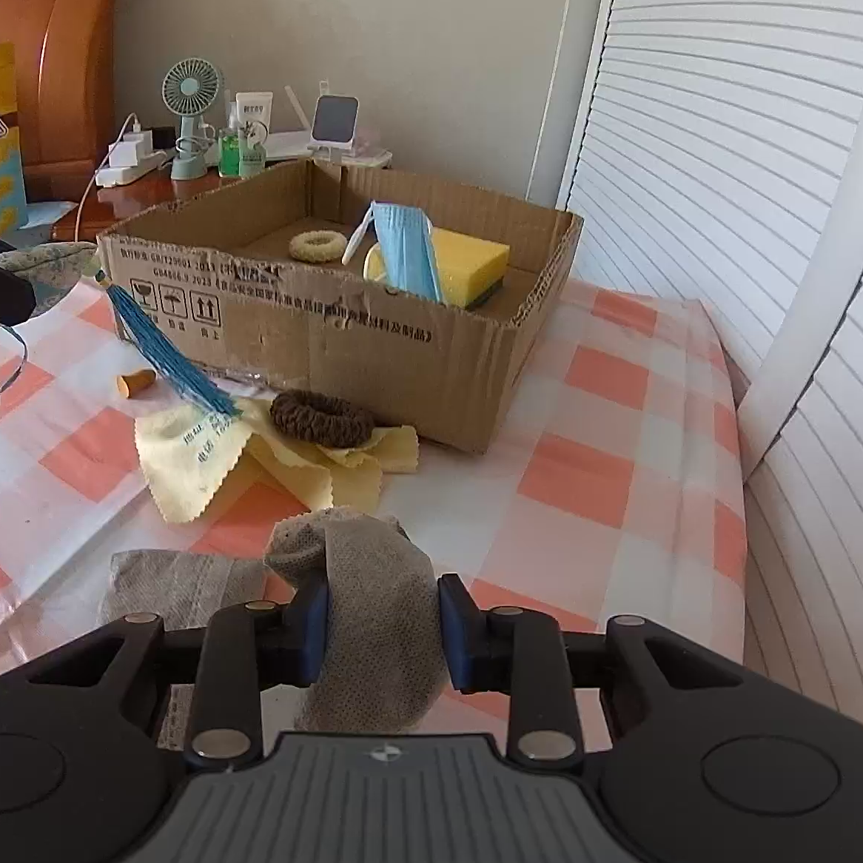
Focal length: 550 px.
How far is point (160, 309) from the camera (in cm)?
29.5
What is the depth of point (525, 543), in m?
0.240
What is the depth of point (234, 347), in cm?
29.0
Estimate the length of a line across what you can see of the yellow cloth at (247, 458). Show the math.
Physical span: about 13.4 cm
Endpoints: (141, 464), (418, 450)
Span in pixels = sqrt((418 - 141)^2 + (464 - 450)^2) = 277 px
